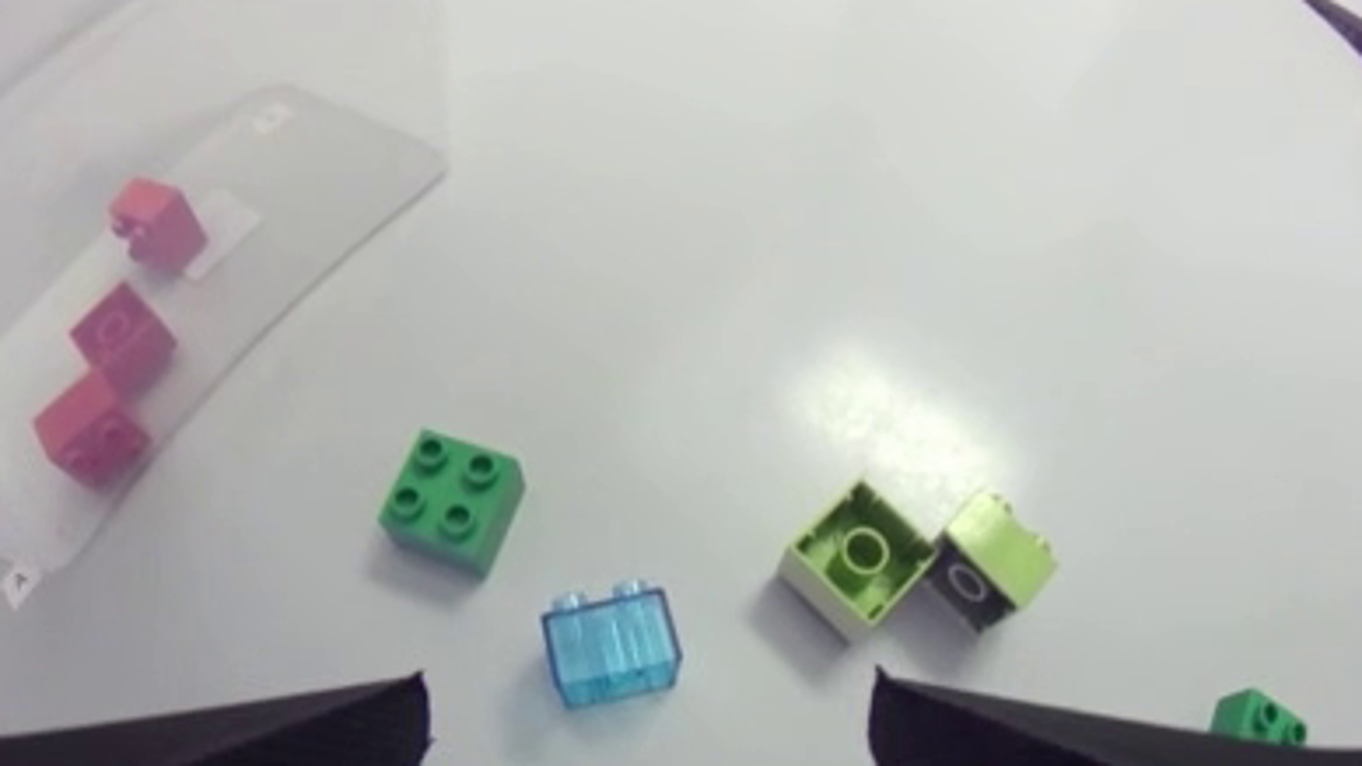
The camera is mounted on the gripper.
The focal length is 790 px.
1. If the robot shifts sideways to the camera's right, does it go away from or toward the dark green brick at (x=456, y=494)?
Away from.
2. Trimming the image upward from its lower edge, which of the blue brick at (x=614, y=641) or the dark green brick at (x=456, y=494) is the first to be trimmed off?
The blue brick.
